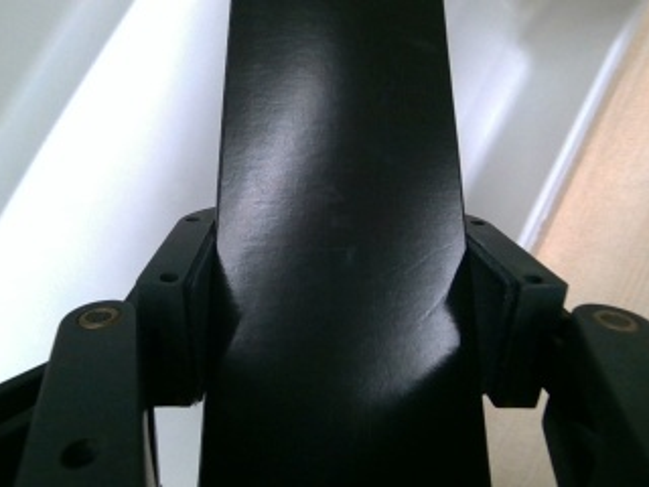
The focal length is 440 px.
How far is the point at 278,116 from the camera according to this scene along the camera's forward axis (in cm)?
9.9

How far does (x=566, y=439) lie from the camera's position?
0.239 feet

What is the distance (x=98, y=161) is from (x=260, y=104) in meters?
0.10

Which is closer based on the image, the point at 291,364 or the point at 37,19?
the point at 291,364

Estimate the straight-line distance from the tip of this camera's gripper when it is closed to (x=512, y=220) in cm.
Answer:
6.4

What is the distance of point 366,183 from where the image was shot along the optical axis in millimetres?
96

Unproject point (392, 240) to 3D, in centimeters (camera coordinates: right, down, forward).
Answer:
(1.4, -0.1, 9.3)

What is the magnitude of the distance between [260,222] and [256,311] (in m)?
0.02

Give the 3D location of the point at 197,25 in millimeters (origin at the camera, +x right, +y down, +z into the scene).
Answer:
(-52, -90, 179)

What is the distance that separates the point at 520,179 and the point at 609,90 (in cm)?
5.9

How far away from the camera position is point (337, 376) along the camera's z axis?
0.282ft

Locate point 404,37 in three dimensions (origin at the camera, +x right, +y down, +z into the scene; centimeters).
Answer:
(1.9, -4.9, 10.6)

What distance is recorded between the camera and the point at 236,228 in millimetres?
92

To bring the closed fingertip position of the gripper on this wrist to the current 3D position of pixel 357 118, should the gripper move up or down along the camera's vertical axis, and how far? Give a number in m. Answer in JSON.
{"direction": "up", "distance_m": 0.036}

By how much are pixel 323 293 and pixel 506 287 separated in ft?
0.11

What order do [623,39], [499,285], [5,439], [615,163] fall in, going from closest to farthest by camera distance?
1. [5,439]
2. [499,285]
3. [623,39]
4. [615,163]

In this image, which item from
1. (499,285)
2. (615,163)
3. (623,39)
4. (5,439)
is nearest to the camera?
(5,439)

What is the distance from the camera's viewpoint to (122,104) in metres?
0.17

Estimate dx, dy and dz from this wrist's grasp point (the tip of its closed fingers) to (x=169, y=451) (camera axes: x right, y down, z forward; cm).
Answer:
(-5.8, 6.6, 3.7)

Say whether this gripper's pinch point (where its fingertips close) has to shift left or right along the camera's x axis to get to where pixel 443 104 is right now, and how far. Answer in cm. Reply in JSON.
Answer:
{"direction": "right", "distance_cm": 2.4}

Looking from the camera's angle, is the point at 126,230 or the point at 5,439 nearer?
the point at 5,439

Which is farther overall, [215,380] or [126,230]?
[126,230]

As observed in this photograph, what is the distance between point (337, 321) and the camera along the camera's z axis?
3.48 inches

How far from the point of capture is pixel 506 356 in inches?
3.22

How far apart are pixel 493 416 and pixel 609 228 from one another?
0.08 metres

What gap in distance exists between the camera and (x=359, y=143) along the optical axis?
98 mm
